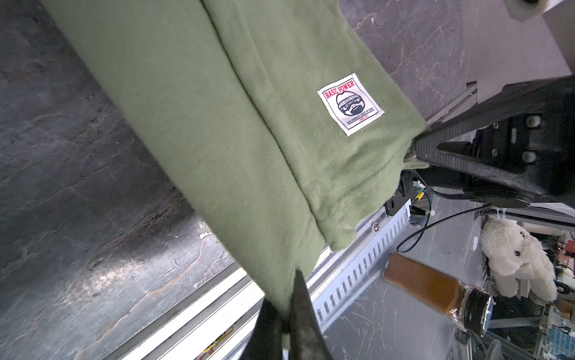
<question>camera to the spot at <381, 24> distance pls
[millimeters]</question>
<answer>265 mm.</answer>
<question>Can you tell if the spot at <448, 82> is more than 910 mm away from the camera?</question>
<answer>No.</answer>
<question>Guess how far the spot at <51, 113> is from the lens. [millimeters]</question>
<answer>109 mm.</answer>
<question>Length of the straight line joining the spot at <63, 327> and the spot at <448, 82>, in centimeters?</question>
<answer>57.6 cm.</answer>
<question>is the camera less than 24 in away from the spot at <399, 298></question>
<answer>Yes.</answer>
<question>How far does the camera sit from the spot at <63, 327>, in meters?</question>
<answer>0.116 m.</answer>
